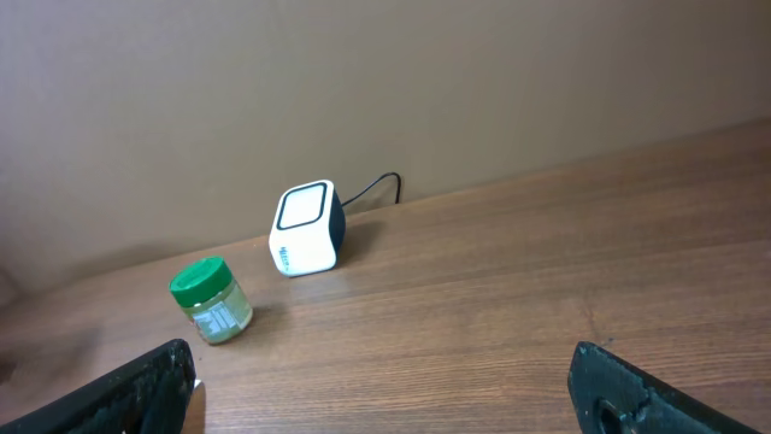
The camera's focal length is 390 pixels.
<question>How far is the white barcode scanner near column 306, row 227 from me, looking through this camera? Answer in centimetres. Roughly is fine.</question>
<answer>The white barcode scanner near column 306, row 227 sits about 52 centimetres away.</answer>
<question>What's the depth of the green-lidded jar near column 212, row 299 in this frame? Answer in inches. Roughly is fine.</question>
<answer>I'd say 17 inches.</answer>
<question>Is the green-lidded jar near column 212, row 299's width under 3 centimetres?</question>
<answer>No</answer>
